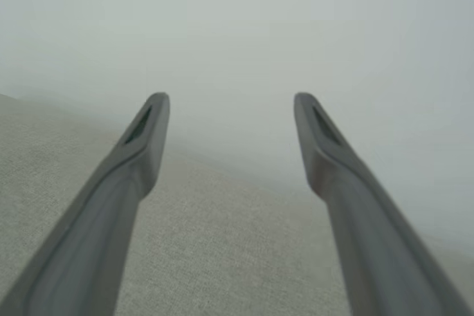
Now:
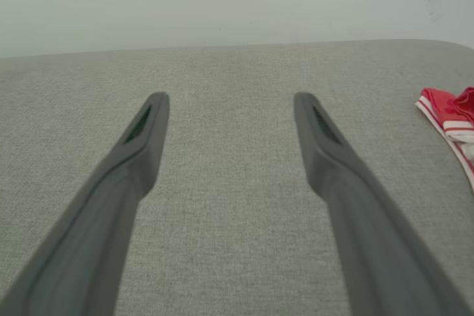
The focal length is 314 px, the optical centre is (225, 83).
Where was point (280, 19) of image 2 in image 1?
hidden
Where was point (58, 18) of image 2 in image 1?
[119, 80]
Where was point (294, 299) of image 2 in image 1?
out of view
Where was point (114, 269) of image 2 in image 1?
on the gripper
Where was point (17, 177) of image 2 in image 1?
out of view
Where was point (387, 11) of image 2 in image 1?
out of view
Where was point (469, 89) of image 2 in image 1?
out of view
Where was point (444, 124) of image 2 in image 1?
out of view
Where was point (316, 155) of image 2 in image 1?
on the gripper
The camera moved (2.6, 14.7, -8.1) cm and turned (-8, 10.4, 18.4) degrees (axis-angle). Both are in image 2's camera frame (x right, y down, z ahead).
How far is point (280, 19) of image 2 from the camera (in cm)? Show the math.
In image 1: hidden, so can't triangulate
Estimated depth: about 67.2 cm
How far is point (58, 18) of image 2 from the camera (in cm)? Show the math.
In image 1: (119, 80)
Lens distortion: small
Without the rotation = (119, 80) rotated by (8, -10.4, -18.4) degrees = (49, 81)
Parallax in y = 81 - 18 = 63 px
Pixels from centre = 81 - 83 = -2 px
Depth = (focal length * move down - pixels from centre * move ahead) / parallax = (314 * 14.7 - (-2) * (-8.1)) / 63 = (4615.8 - 16.2) / 63 = 4599.6 / 63 = 73.0 cm
